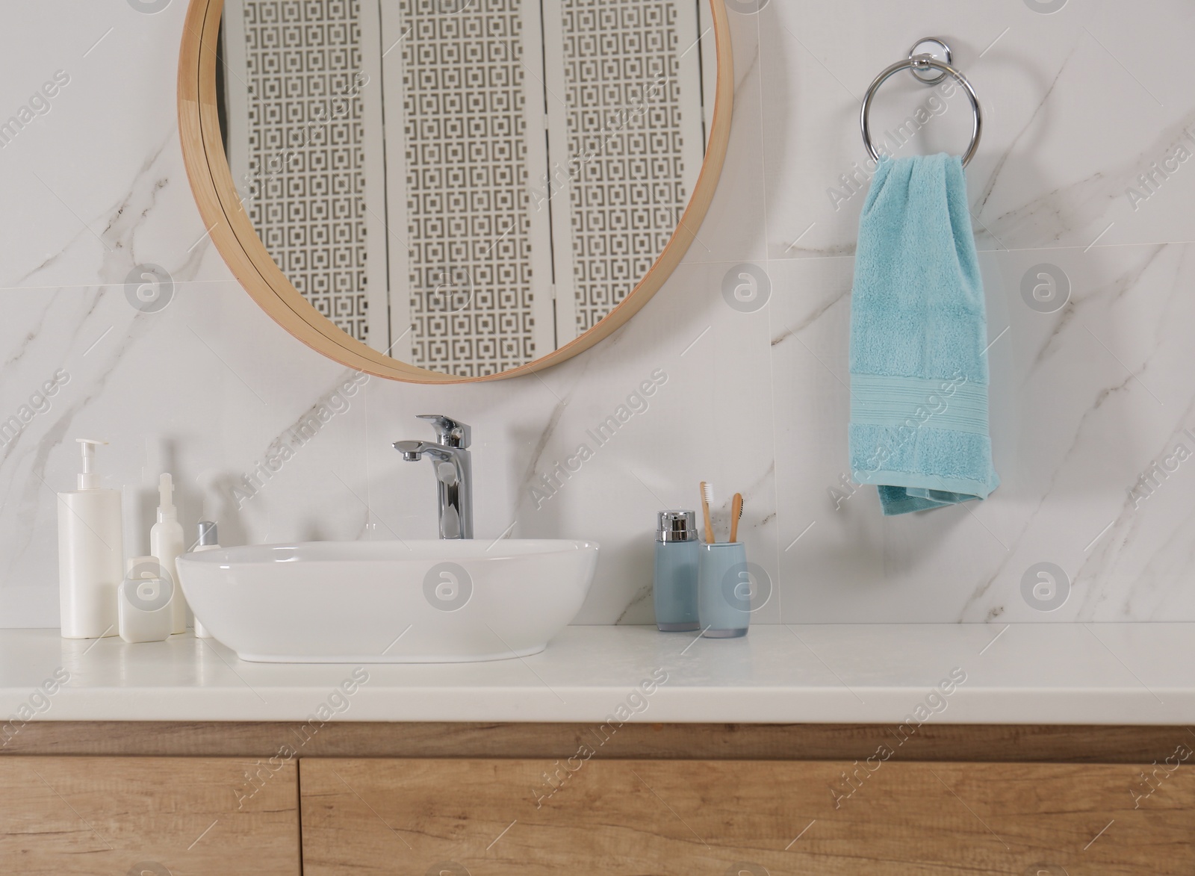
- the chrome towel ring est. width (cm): 16
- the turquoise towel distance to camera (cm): 138
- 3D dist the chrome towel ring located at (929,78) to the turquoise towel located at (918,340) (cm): 34
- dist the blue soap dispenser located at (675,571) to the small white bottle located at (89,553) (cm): 72
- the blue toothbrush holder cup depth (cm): 135
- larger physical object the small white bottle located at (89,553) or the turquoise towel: turquoise towel
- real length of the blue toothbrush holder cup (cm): 11
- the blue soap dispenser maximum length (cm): 14
